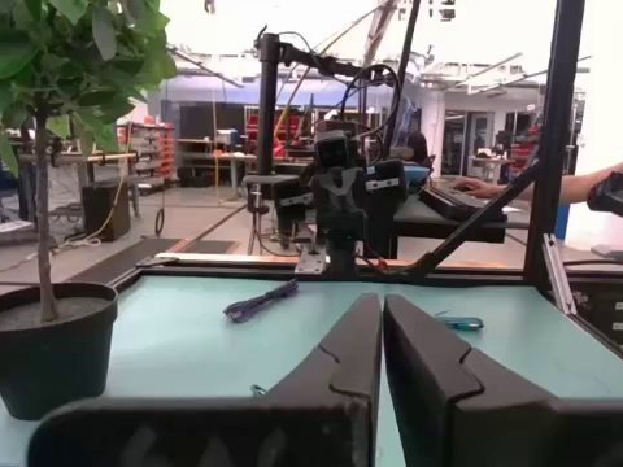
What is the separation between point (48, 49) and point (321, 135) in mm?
337

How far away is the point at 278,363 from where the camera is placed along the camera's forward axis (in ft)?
1.572

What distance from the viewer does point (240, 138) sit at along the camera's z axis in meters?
4.698

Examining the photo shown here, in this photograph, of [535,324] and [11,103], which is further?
[535,324]

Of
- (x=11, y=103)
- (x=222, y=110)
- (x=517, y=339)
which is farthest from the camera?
(x=222, y=110)

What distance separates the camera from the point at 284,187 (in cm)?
61.2

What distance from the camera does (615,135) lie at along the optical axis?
3.227m

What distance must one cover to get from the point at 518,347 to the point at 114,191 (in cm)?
382.8

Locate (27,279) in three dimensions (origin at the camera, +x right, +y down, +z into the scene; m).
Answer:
(-1.762, 0.288, 2.747)

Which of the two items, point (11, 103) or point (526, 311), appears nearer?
point (11, 103)

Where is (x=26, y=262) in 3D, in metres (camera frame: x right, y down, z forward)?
(-1.980, 0.205, 3.075)

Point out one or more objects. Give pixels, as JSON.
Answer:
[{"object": "blue-purple cable", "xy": [260, 301]}]

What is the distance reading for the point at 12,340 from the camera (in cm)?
39.0

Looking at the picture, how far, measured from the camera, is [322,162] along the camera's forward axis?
1.968ft

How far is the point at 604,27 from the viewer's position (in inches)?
125.75

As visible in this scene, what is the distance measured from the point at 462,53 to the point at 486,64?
260 mm

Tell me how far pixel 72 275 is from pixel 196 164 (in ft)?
7.468

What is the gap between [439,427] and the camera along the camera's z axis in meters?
0.063
